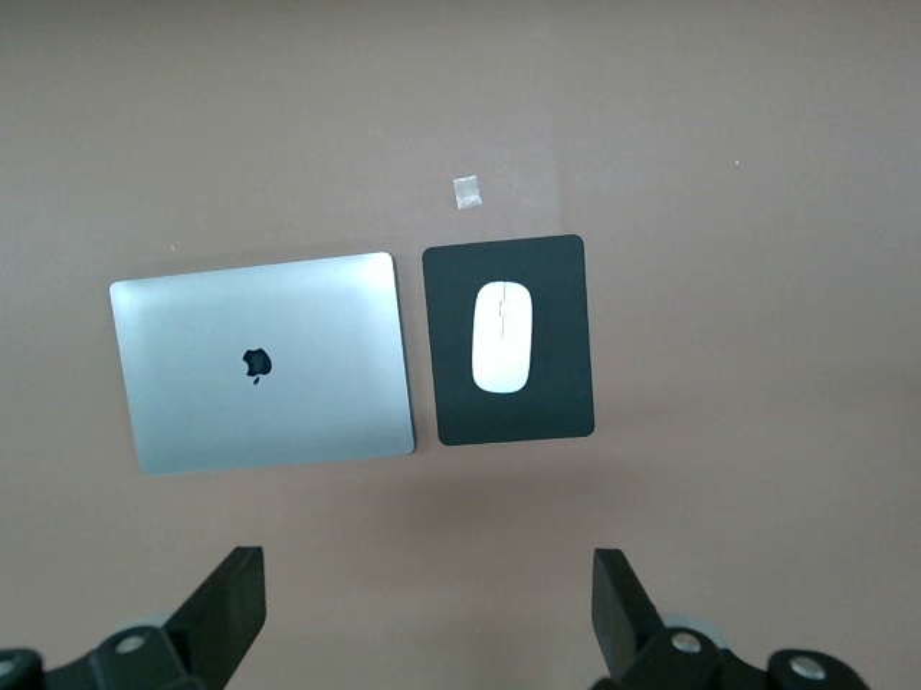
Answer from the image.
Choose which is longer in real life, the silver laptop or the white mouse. silver laptop
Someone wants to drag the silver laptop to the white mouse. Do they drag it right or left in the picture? right
